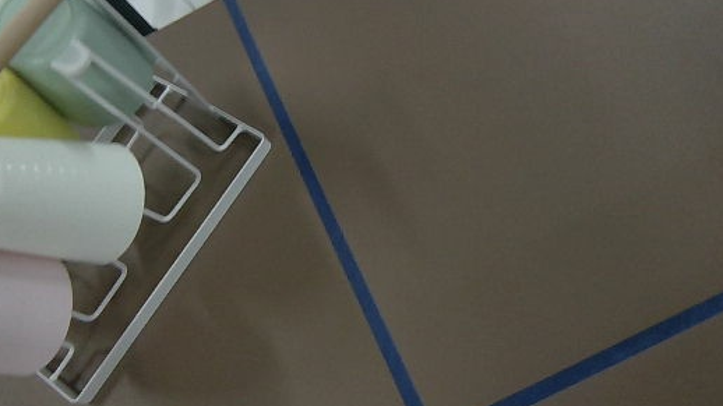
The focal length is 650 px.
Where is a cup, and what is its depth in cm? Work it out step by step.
Pixel: (64, 200)
Endpoints: (39, 254), (45, 140)
Size in pixels = √((45 - 39)² + (254 - 140)²) = 114 px
Real size ≈ 6.3 cm
Distance from the camera = focal length × real size / size in pixels = 650 × 6.3 / 114 = 35.9 cm
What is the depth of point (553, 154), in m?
0.424
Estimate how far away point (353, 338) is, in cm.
41.4
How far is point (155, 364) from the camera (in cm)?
44.2
